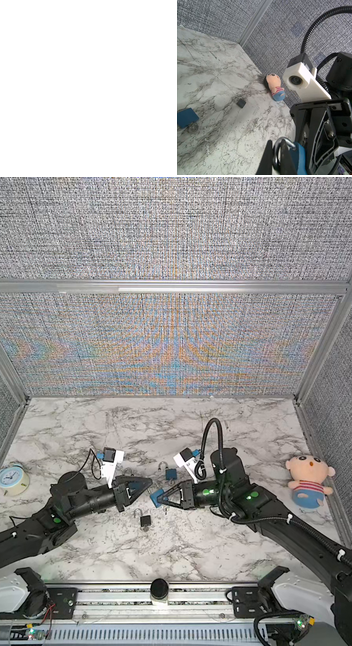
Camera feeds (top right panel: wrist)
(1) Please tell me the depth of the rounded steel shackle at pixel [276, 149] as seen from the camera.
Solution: About 7.9 centimeters.
